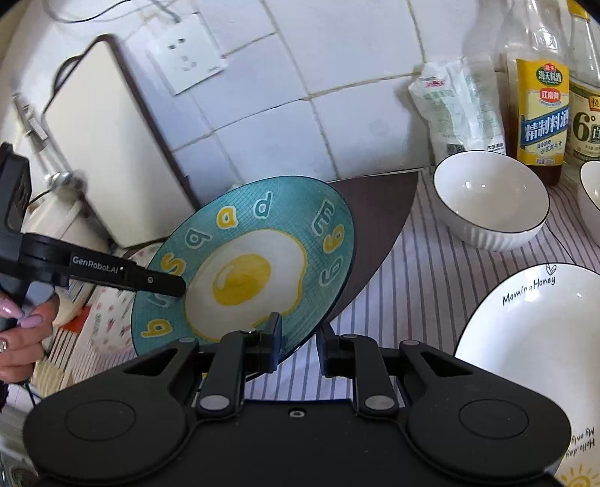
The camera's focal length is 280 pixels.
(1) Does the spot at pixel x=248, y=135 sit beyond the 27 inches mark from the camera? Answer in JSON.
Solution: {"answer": false}
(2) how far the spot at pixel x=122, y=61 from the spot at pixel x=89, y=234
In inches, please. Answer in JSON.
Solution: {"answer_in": 15.4}
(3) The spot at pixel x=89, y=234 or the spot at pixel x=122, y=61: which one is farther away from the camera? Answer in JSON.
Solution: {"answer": "spot at pixel x=89, y=234"}
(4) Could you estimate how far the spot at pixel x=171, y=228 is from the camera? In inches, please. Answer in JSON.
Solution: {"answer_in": 17.0}
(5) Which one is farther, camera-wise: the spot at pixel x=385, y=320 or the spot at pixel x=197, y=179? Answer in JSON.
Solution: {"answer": "spot at pixel x=197, y=179"}
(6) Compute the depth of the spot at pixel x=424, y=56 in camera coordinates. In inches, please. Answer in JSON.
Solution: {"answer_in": 9.0}
